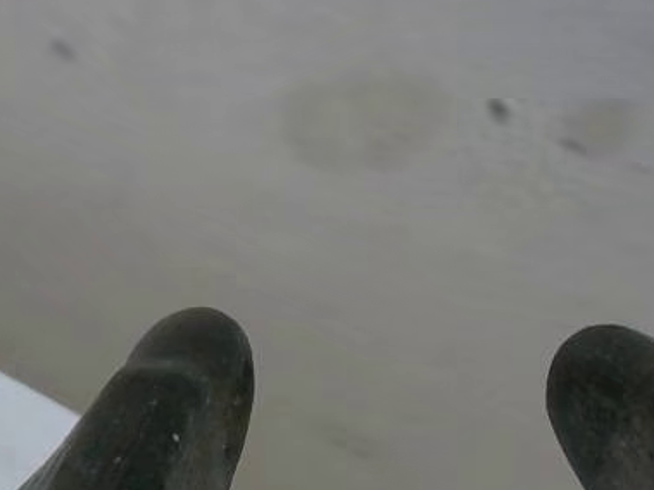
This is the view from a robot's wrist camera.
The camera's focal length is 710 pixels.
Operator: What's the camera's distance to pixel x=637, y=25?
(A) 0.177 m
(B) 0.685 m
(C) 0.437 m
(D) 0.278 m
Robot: D
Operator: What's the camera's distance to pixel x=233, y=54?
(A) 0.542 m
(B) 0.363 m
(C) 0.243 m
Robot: B
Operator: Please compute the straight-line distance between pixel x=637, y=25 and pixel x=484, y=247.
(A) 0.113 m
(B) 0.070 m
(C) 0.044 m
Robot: A
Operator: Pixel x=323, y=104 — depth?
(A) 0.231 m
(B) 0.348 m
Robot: B
